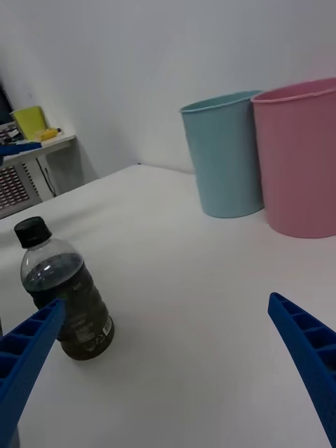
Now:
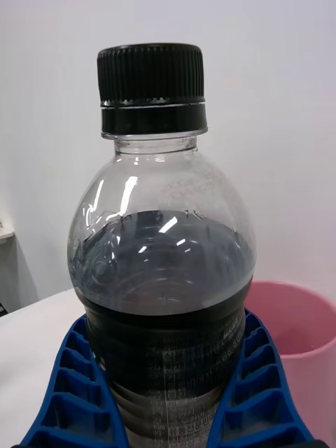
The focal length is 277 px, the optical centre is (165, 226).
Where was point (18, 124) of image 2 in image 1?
[61, 10]
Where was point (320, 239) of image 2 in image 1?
out of view
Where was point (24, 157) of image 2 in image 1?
[72, 47]
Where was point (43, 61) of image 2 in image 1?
out of view
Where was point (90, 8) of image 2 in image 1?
out of view
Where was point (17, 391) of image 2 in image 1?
[105, 216]
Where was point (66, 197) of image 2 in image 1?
[118, 75]
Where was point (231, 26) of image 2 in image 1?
out of view
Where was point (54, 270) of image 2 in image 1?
[114, 157]
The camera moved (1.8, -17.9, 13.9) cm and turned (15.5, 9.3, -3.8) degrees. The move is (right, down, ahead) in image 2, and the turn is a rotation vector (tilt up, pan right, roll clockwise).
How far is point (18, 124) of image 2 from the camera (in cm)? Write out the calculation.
Match in image 1: (61, 10)
Lens distortion: too large to triangulate
Estimated depth ≈ 102.8 cm
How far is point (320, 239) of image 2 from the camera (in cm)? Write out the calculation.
Match in image 1: out of view, so can't triangulate
Estimated depth ≈ 35.2 cm
